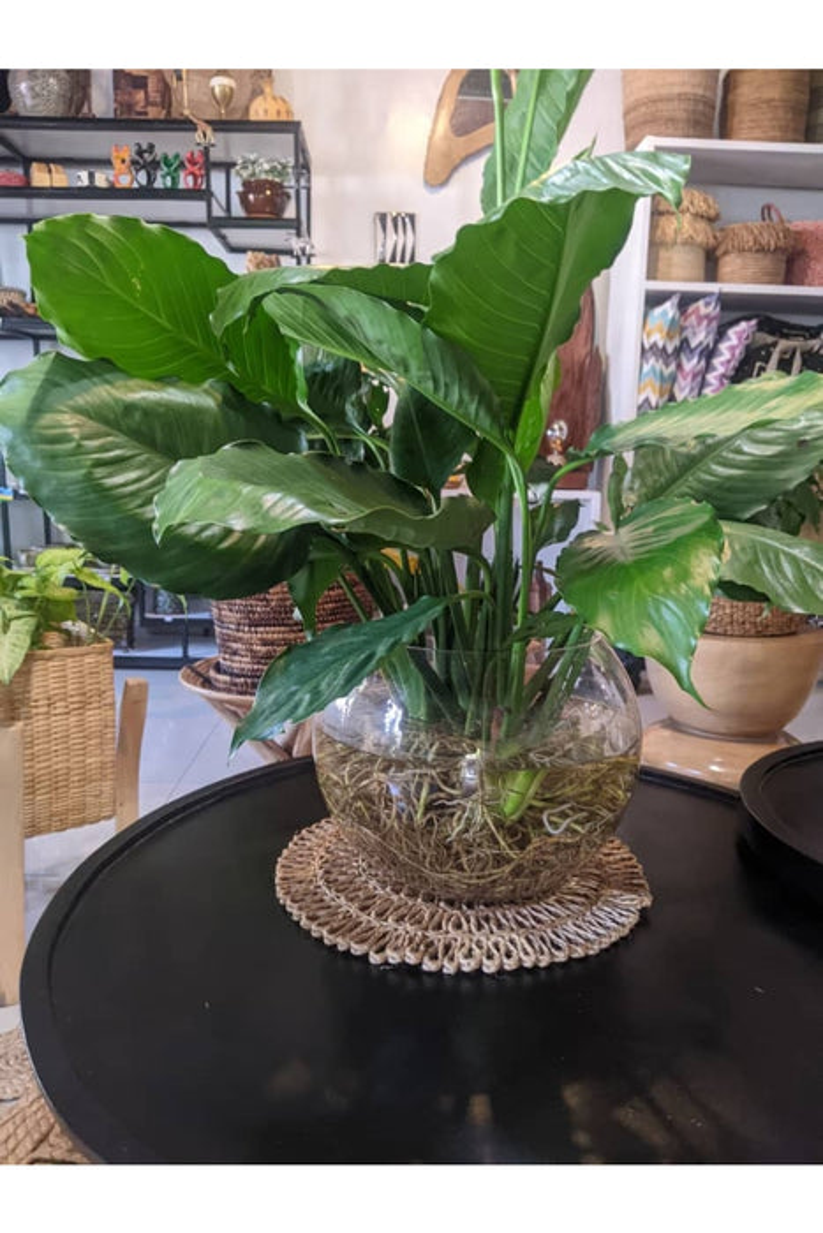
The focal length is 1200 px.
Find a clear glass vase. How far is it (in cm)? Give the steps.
Position in the image: (483, 768)
Edges: (325, 797), (638, 737)
Size in the image = √((638 - 325)² + (797 - 737)²) = 319 px
True size ≈ 23.6 cm
Distance from the camera = focal length × true size / size in the image = 1200 × 23.6 / 319 = 88.8 cm
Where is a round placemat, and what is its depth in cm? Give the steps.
Position in the image: (448, 925)
Edges: (279, 897), (635, 922)
Size in the image = √((635 - 279)² + (922 - 897)²) = 357 px
True size ≈ 27.7 cm
Distance from the camera = focal length × true size / size in the image = 1200 × 27.7 / 357 = 93.1 cm
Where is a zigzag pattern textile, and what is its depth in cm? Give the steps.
Position in the image: (659, 354)
Edges: (651, 409), (672, 296)
Size in the image = √((672 - 651)² + (409 - 296)²) = 115 px
True size ≈ 29.8 cm
Distance from the camera = focal length × true size / size in the image = 1200 × 29.8 / 115 = 311.0 cm
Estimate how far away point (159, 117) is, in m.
3.74
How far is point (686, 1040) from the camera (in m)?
0.81
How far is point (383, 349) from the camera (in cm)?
74.2
